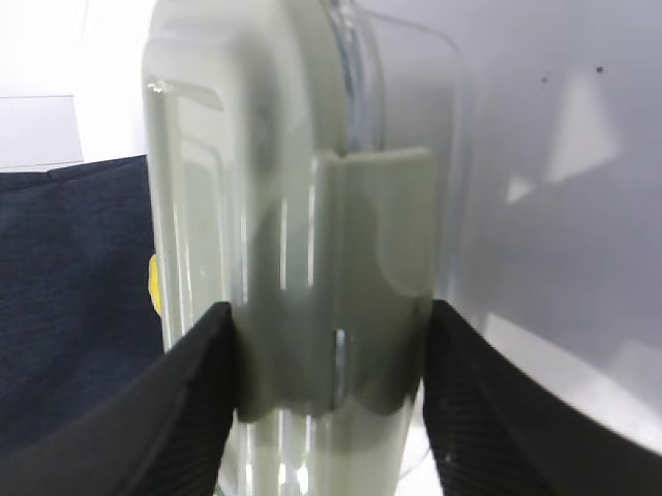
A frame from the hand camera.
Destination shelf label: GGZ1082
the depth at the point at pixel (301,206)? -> Approx. 0.088m.
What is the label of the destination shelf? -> GGZ1082
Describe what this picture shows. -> A close-up, blurry view of a pale grey-green, glossy plastic-looking object between two dark gripper fingers, with a light grey surface on the right and dark navy material on the left.
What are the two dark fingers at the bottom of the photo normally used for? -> Gripping and holding objects
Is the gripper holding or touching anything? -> A pale grey-green, glossy object is between its fingers, and it appears to be gripping it.
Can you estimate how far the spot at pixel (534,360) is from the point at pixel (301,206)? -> Approx. 0.068m.
